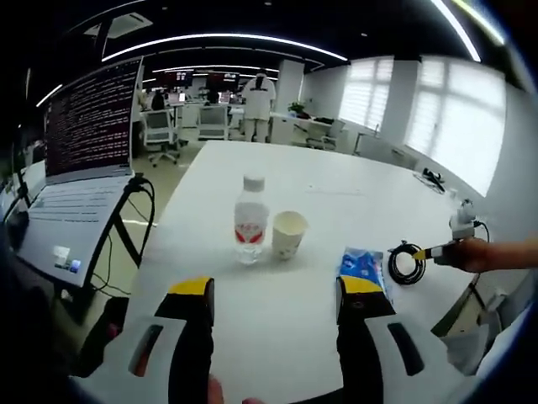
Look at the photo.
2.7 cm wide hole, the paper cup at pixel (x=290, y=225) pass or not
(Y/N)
N
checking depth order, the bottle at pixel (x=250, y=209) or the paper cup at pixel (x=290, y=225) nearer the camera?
the bottle
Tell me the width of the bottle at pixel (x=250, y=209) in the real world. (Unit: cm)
5.1 cm
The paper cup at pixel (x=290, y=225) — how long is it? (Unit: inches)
3.8 in
